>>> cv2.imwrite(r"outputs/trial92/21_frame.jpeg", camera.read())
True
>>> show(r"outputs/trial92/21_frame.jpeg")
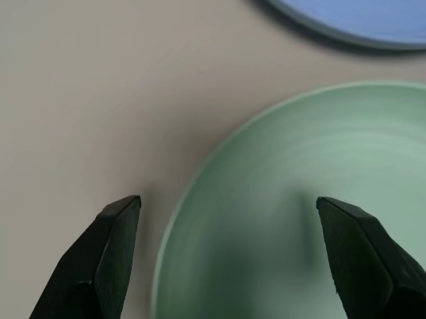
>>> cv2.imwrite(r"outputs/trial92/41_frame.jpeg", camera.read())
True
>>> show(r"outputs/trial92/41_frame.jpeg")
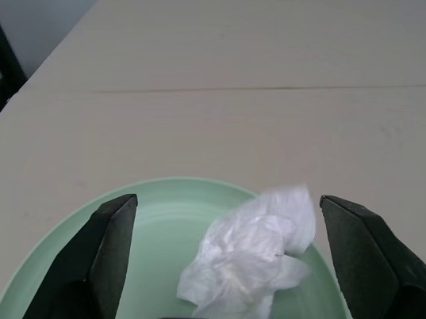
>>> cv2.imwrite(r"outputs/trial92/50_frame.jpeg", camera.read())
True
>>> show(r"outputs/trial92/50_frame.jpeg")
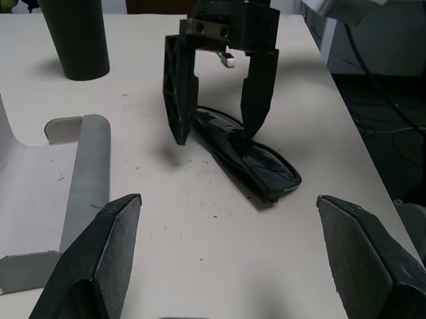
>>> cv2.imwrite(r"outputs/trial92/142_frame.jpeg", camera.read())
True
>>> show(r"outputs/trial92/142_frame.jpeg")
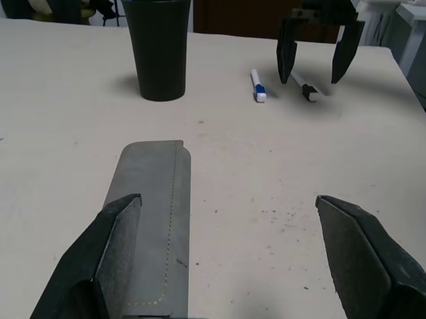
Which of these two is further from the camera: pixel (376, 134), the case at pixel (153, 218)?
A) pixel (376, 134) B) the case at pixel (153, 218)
A)

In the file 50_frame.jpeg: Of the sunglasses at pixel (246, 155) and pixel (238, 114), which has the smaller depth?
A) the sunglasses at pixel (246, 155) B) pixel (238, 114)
A)

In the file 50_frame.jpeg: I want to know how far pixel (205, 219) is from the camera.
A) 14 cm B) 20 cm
B)

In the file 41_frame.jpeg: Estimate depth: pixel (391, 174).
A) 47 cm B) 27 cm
B)

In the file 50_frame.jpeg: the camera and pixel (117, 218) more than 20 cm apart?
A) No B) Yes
A)

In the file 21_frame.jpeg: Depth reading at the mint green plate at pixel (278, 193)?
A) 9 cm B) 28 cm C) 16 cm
C)

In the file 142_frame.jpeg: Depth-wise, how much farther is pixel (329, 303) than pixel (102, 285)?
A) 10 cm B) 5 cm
A)

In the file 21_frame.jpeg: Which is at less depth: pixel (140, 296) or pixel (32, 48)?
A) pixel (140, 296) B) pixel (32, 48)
A)

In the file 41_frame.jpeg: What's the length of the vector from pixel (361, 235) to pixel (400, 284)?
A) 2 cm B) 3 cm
A)

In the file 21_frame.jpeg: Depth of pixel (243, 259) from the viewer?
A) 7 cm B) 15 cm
B)

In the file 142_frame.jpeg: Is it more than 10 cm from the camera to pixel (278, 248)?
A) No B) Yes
B)

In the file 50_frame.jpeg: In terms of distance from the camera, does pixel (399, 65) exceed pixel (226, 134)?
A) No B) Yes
B)

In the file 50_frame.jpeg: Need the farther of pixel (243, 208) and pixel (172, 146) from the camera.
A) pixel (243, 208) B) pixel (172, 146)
B)

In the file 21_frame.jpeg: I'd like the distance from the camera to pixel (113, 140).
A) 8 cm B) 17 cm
B)

